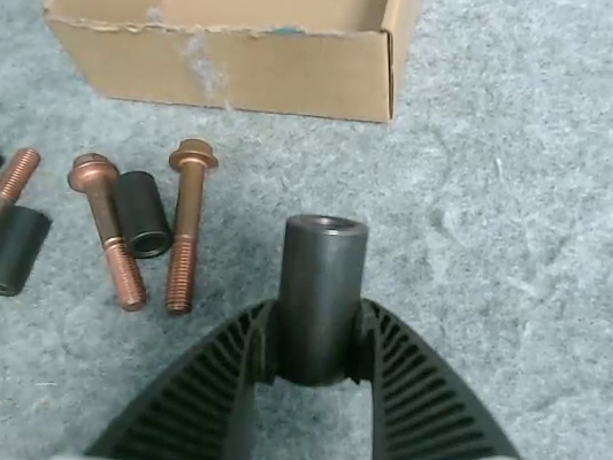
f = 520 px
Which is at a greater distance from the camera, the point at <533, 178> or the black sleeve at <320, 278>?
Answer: The point at <533, 178>
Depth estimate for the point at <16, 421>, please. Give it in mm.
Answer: 194 mm
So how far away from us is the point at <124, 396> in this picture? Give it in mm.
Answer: 192 mm
